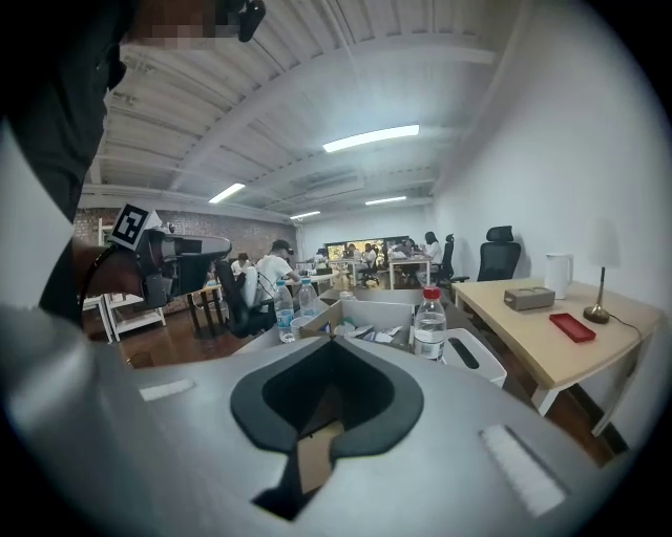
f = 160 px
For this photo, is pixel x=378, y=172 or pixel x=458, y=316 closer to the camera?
pixel x=458, y=316
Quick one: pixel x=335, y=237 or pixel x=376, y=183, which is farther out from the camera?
pixel x=335, y=237
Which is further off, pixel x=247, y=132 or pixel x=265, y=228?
pixel x=265, y=228
